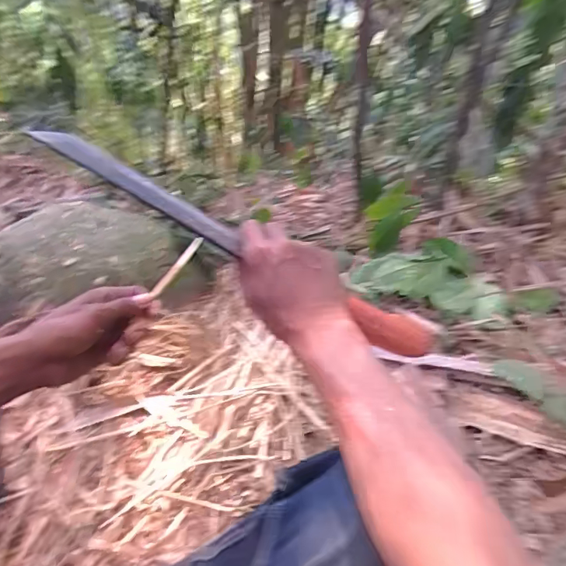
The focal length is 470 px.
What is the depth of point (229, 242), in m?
0.399
